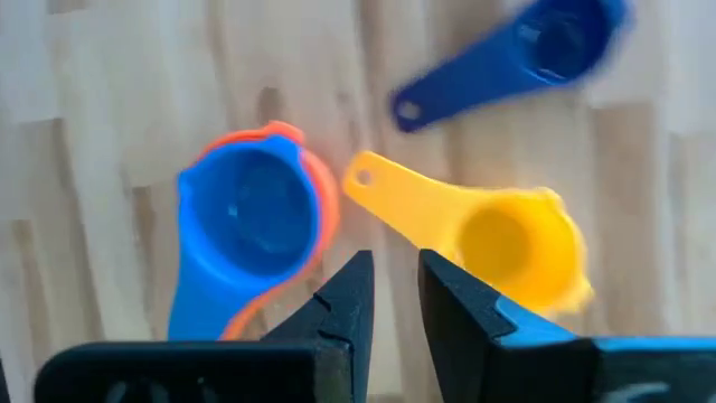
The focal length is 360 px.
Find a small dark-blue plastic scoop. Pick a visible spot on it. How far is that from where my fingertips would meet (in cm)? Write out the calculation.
Where the fingertips would meet: at (400, 264), depth ≈ 10.9 cm
Small dark-blue plastic scoop: at (515, 61), depth ≈ 19.9 cm
Forward = object depth - fingertip depth = 19.9 - 10.9 = 9.0 cm
Right of the fingertips ≈ 7.2 cm
Down from the fingertips ≈ -9.7 cm
Total distance = √(forward² + right² + down²) = √(9.0² + 7.2² + (-9.7)²) = 15.1 cm
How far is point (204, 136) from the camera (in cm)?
24.8
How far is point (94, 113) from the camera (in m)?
0.26
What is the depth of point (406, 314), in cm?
24.3
